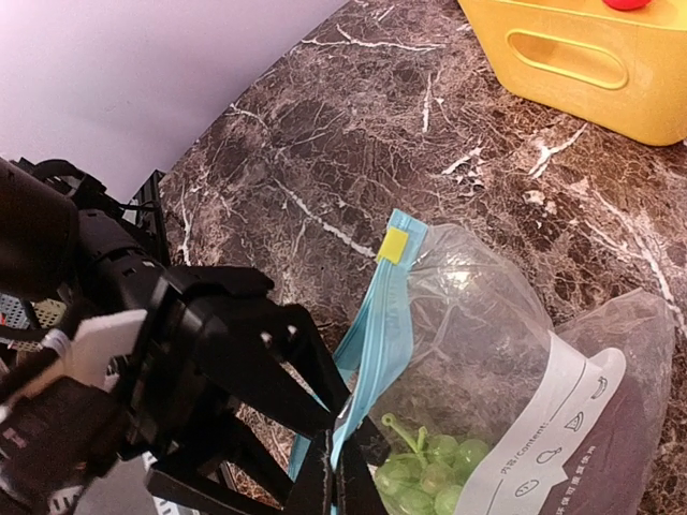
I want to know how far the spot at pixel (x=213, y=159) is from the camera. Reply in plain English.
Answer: The spot at pixel (x=213, y=159) sits 51 cm from the camera.
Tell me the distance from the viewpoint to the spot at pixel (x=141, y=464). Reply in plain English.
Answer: The camera sees the spot at pixel (x=141, y=464) at a depth of 33 cm.
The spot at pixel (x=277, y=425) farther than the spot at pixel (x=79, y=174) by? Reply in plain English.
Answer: The additional distance from the camera to the spot at pixel (x=277, y=425), beyond the spot at pixel (x=79, y=174), is 7 cm.
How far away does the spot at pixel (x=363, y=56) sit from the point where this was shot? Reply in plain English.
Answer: The estimated depth of the spot at pixel (x=363, y=56) from the camera is 42 cm.
